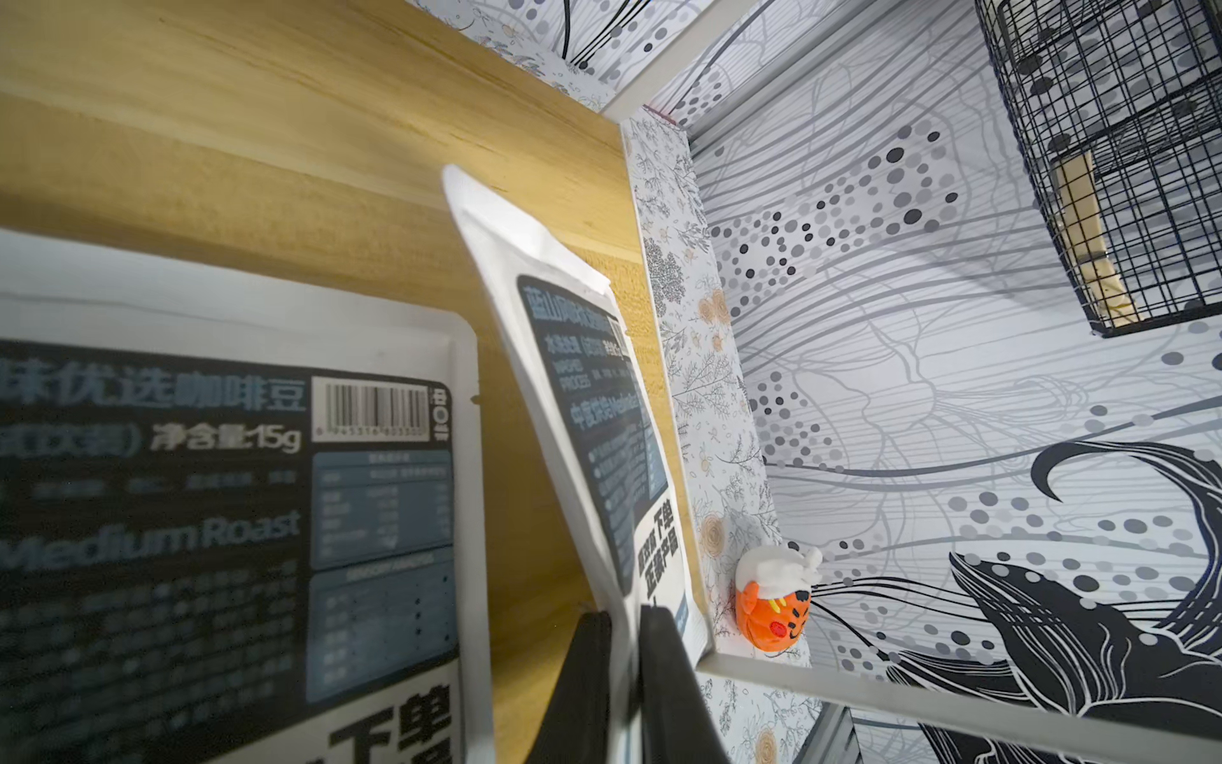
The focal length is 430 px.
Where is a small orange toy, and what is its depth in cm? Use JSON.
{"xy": [774, 577], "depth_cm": 42.0}
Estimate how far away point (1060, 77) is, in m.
0.367
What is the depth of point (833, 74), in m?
0.517
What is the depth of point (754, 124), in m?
0.582
